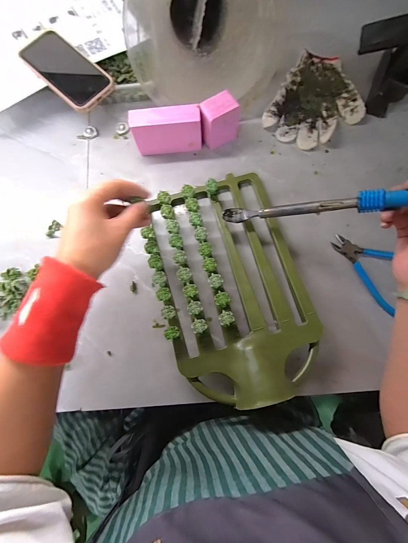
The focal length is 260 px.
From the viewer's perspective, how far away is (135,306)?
1.293 feet

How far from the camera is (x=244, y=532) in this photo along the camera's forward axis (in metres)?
0.19

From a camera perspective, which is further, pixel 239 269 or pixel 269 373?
pixel 239 269

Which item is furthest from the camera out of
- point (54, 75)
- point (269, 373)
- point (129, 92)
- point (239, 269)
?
point (129, 92)

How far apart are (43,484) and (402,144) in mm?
697

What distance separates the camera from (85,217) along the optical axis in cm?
25.4

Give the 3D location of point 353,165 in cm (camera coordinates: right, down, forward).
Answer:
(25.4, -18.1, 43.5)

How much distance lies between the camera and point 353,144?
452 millimetres

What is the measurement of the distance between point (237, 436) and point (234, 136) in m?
0.46

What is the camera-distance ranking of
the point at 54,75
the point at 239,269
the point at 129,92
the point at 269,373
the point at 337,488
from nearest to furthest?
the point at 337,488, the point at 269,373, the point at 239,269, the point at 54,75, the point at 129,92

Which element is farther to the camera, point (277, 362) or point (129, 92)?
point (129, 92)

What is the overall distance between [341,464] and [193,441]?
19.5 centimetres

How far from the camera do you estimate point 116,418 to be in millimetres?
529

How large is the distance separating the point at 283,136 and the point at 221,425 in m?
0.47

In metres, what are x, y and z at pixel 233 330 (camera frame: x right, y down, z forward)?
(0.039, 0.080, 0.348)

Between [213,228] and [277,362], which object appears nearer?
[277,362]

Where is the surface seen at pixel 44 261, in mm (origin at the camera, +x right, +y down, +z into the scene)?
(-155, -10, 249)

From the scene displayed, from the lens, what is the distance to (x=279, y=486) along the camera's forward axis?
23.2cm

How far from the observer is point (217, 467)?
1.009 feet

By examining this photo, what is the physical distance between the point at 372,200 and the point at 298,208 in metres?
0.08

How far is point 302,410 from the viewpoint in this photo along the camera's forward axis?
45.8cm

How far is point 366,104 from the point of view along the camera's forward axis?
1.499 ft

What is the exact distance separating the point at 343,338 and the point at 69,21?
70.8 centimetres
